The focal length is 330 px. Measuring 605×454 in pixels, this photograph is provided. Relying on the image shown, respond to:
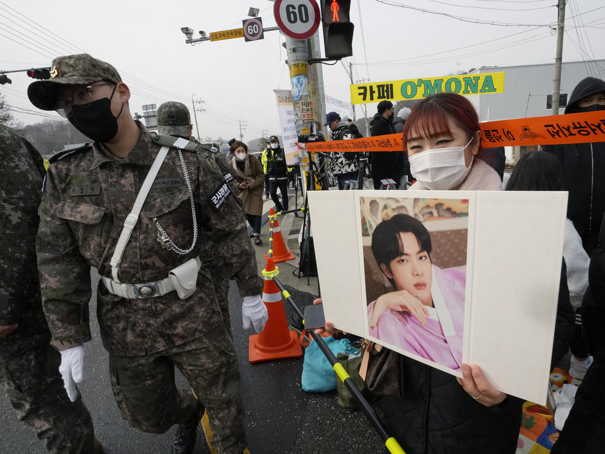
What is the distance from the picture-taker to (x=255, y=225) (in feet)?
21.8

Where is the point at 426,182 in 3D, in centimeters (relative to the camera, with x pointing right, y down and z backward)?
(42, -15, -112)

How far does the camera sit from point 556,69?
51.7 feet

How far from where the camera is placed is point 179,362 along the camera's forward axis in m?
1.82

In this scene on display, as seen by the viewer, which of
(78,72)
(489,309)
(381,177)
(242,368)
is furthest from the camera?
(381,177)

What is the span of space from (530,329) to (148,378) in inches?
70.9

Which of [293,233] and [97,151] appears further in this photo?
[293,233]

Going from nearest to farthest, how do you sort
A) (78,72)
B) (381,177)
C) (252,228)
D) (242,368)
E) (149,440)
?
(78,72) < (149,440) < (242,368) < (381,177) < (252,228)

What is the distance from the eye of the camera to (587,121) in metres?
1.14

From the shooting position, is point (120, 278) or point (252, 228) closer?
point (120, 278)

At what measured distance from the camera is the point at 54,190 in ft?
5.43

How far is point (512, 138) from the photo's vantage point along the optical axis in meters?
1.35

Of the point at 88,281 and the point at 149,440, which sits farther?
the point at 149,440

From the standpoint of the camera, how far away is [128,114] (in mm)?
1730

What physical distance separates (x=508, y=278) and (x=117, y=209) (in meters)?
1.64

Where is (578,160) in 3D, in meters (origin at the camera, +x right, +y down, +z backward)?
(2.12, -0.51, -2.54)

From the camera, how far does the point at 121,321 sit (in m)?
1.73

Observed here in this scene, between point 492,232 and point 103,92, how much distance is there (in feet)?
5.79

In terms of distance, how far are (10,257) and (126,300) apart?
26.6 inches

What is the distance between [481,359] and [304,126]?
4306 millimetres

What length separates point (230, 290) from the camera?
15.3 ft

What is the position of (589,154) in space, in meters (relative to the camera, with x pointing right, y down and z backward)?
(2.16, -0.54, -2.48)

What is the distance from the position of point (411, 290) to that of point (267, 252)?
16.9 ft
